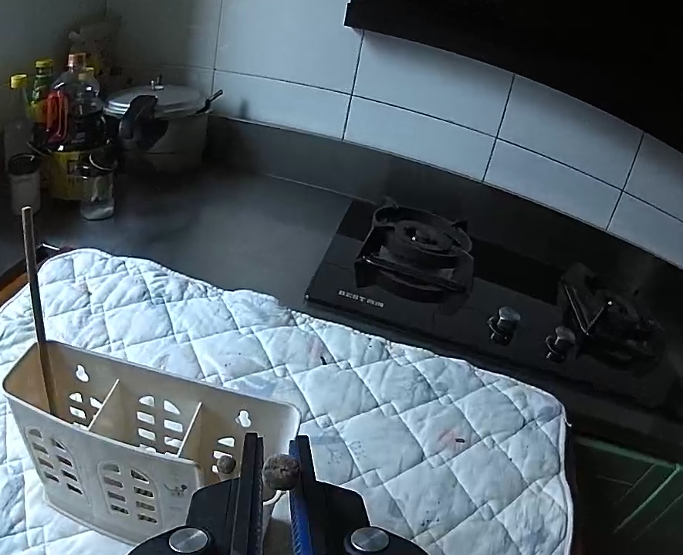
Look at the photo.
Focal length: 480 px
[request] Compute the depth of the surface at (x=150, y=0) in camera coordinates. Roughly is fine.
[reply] 0.95 m
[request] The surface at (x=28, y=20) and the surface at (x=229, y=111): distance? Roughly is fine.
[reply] 0.52 m
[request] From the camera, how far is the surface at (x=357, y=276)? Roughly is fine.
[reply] 0.79 m
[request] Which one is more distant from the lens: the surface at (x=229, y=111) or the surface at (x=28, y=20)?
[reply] The surface at (x=229, y=111)
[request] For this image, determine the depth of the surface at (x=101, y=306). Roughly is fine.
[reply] 0.54 m
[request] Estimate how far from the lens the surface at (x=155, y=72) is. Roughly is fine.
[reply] 1.04 m
